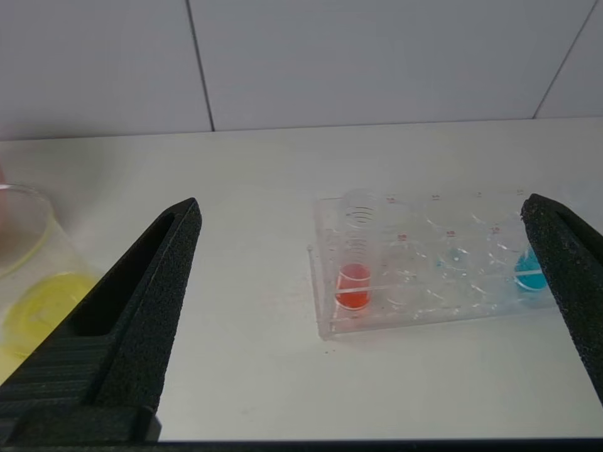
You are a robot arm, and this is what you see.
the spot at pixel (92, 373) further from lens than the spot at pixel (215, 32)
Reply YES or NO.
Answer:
NO
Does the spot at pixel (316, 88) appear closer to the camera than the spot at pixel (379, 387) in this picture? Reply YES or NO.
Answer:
NO
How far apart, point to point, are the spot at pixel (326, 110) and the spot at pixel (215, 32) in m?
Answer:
0.145
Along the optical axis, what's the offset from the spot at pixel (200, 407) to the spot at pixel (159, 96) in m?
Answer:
0.142
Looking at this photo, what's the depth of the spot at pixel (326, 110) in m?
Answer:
0.467
